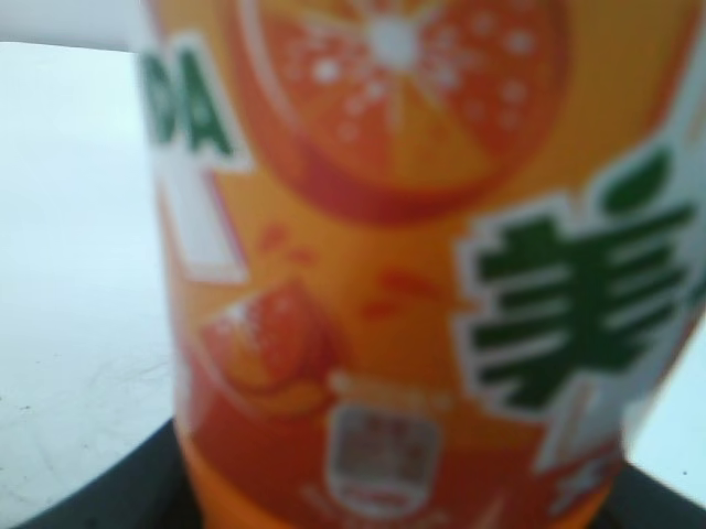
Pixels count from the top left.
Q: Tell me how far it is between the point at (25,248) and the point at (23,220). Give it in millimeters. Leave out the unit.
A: 28
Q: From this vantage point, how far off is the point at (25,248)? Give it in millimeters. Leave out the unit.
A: 269
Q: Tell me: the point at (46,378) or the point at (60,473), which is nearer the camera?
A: point at (60,473)
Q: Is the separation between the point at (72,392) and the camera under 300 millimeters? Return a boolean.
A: true
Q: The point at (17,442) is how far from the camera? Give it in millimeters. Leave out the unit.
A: 175
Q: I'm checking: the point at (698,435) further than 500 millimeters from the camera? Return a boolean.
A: false
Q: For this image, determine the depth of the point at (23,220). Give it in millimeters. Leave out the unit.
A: 290
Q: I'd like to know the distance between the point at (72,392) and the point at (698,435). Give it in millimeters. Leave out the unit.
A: 237
